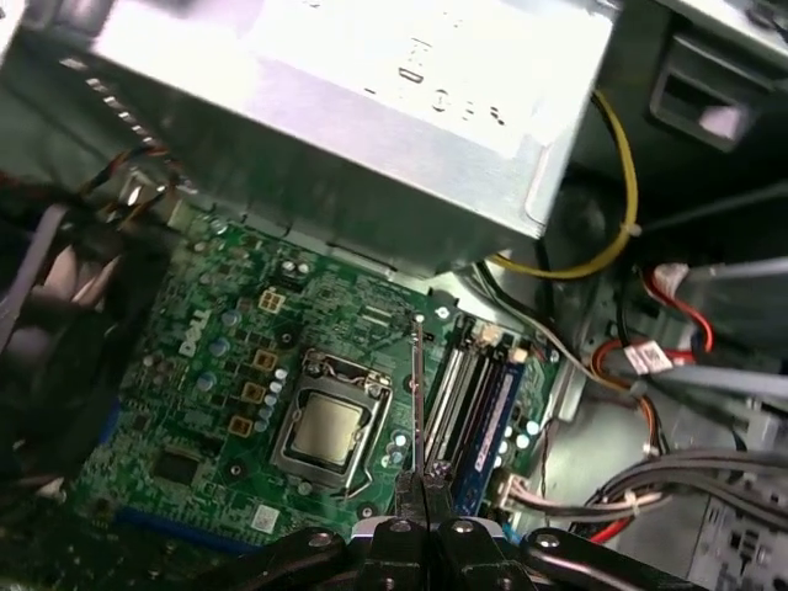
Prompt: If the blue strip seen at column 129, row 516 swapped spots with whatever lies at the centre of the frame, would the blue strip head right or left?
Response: right

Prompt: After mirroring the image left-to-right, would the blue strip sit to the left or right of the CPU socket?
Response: right

